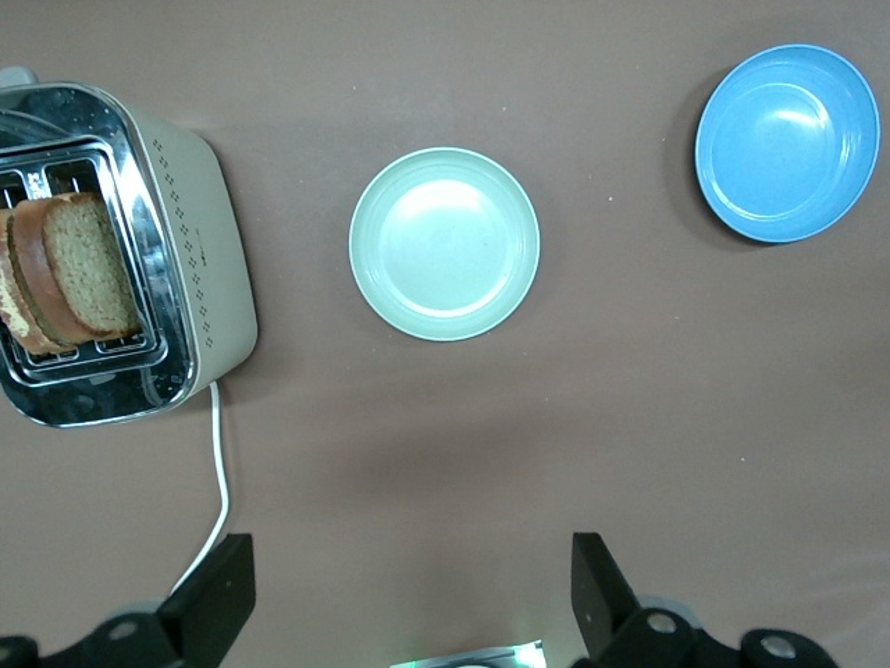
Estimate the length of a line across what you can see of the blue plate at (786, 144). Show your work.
Actual size ≈ 20.0 cm
Edge pixels: (787, 45), (787, 242)
Size in pixels = 242 - 45 = 197 px
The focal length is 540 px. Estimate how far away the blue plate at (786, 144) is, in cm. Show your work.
Depth = focal length · actual size / size in pixels = 540 · 20.0 / 197 = 54.8 cm
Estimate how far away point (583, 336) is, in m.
0.61
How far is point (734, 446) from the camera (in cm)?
64.3
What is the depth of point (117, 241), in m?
0.40
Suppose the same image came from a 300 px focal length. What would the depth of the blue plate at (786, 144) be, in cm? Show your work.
Depth = focal length · actual size / size in pixels = 300 · 20.0 / 197 = 30.5 cm
